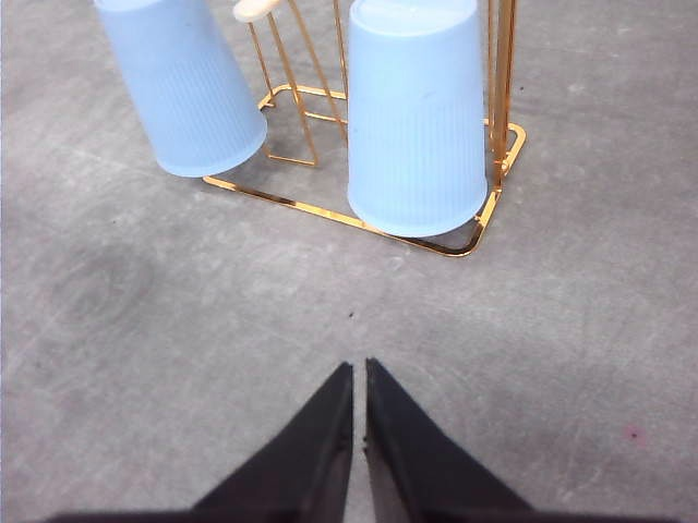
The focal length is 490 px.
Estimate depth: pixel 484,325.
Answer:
Approximately 0.282 m
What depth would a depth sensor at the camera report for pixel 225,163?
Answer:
Approximately 0.335 m
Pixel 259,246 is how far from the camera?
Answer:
Approximately 0.348 m
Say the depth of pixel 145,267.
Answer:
Approximately 0.355 m
